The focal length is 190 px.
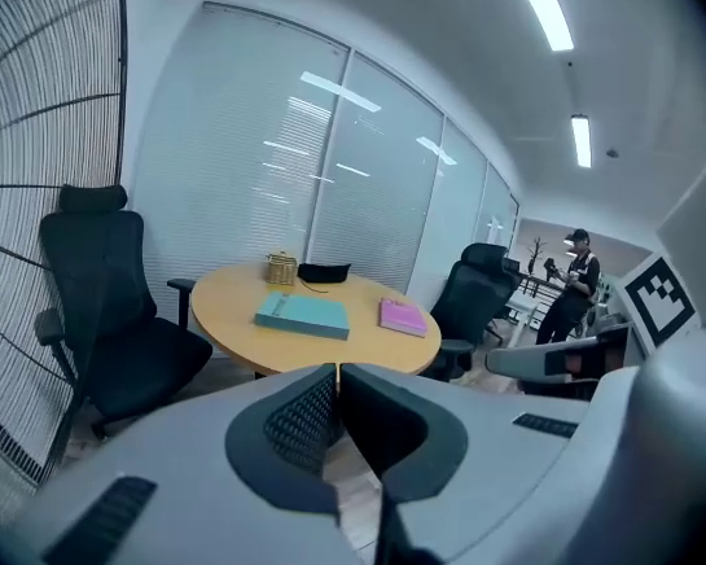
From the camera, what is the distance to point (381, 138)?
1222 mm

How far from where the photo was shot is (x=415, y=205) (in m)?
1.604

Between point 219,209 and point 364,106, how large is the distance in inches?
46.49

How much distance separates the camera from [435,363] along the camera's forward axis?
90.1 cm

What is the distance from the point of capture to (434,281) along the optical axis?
215.0 cm

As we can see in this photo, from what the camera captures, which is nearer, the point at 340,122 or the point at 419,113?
the point at 340,122

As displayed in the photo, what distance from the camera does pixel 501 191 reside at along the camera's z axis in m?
2.542

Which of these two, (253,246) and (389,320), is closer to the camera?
(389,320)

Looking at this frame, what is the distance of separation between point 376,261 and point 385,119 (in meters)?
1.103

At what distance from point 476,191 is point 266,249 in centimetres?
247.1

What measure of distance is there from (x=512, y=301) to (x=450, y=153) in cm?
156.1

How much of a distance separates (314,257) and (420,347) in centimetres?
92.6

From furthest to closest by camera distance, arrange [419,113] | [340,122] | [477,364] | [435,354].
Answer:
[477,364] → [419,113] → [340,122] → [435,354]

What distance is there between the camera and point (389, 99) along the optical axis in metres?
1.133

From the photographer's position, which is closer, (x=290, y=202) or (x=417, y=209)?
(x=290, y=202)

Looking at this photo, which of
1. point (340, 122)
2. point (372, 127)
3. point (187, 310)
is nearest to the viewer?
point (187, 310)

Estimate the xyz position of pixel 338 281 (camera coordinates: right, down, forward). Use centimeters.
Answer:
(-7.3, -0.3, 100.7)

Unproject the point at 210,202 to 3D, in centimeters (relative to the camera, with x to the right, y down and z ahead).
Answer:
(-75.1, -42.0, 82.9)

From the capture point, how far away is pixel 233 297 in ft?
1.841

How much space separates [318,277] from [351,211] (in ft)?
2.019

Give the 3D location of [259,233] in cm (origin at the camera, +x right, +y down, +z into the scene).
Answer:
(-54.1, -28.2, 103.7)

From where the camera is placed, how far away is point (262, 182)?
37.02 inches

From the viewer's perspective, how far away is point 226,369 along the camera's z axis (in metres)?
1.092
